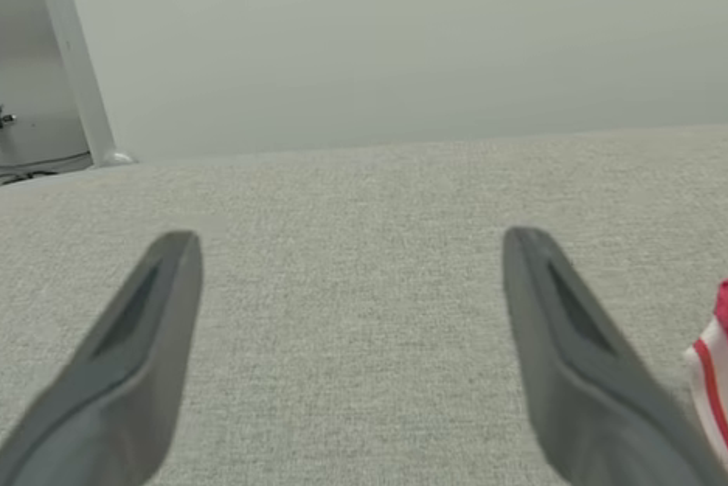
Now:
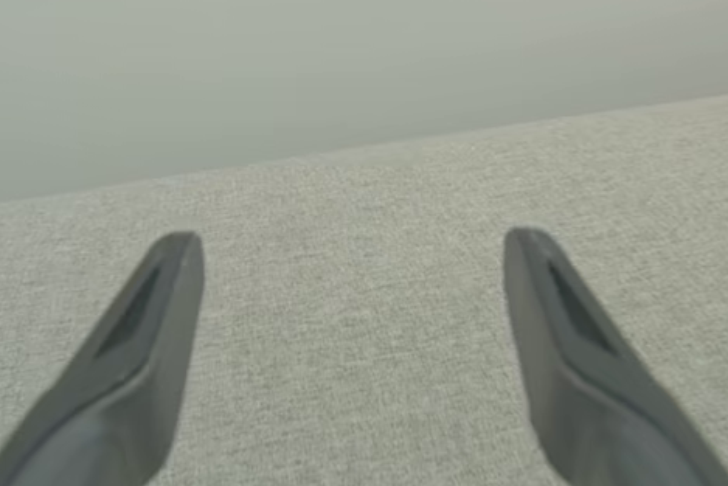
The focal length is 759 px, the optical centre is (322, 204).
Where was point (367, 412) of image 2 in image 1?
[623, 297]
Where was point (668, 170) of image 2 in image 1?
out of view
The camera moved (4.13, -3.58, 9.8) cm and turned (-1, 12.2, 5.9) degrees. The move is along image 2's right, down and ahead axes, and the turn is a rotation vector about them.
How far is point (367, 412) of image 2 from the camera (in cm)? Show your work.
Same point in image 1: (623, 297)
Lens distortion: small
Without the rotation = (623, 297) rotated by (1, -12.2, -5.9) degrees = (455, 257)
Shift in y = 257 - 412 = -155 px
Pixels from centre = 257 - 204 = 53 px
Depth = (focal length * move down - pixels from centre * move ahead) / shift = (759 * (-3.58) - 53 * 9.8) / (-155) = (-2717.22 - 519.4) / (-155) = -3236.62 / (-155) = 20.9 cm
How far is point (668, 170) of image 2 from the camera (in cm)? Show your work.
Same point in image 1: out of view, so can't triangulate
Estimated depth ~ 30.1 cm
